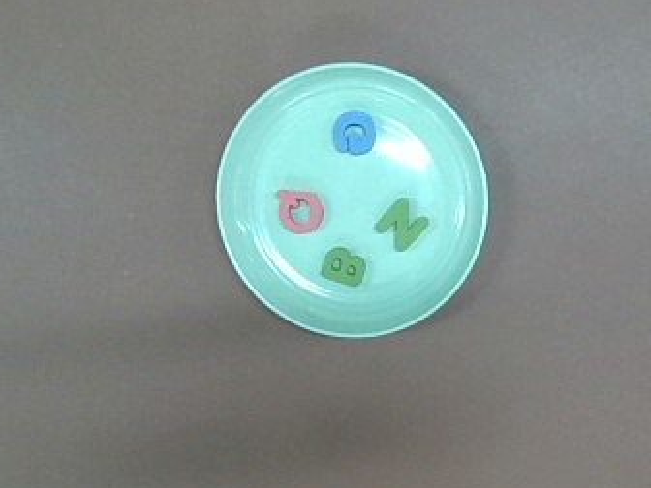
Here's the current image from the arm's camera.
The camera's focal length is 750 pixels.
The photo shows the blue letter, relative to the green plate at [250, 260], on the right.
Sliding the blue letter over to the green plate at [250, 260] would move it in the image in this vertical direction: down.
